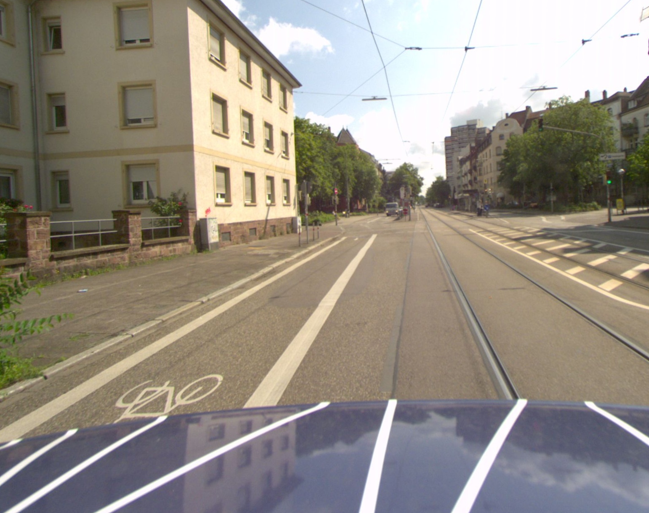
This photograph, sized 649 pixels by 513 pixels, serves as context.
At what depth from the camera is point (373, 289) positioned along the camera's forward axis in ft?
25.6

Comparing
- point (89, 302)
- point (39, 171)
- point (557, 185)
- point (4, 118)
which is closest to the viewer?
point (89, 302)

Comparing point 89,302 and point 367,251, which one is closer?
point 89,302

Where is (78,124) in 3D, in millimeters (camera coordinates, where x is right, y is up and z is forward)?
(-9094, 5101, 16011)

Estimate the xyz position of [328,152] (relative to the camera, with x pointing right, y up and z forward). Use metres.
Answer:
(0.93, 14.98, 54.62)

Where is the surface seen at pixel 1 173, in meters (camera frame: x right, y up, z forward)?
(-10.94, 3.02, 15.38)

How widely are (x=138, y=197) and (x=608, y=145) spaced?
45.2 meters

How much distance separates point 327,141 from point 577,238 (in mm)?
45860

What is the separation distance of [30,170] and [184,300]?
468 inches

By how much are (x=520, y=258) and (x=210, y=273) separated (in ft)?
28.6

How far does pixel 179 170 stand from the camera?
16159 mm

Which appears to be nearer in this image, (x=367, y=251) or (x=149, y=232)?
(x=367, y=251)

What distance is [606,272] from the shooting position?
24.7ft

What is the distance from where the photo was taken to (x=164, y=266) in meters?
13.0

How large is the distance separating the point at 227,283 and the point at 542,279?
728 cm

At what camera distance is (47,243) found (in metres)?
9.98

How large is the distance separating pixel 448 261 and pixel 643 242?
23.9 feet

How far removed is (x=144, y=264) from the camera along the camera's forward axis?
12738 millimetres

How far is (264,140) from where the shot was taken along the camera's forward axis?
21.3m

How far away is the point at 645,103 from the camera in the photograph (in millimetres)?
50032

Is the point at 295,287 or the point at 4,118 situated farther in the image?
the point at 4,118

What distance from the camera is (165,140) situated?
49.9ft

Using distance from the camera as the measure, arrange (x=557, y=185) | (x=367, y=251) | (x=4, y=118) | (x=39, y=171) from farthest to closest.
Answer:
(x=557, y=185), (x=39, y=171), (x=4, y=118), (x=367, y=251)
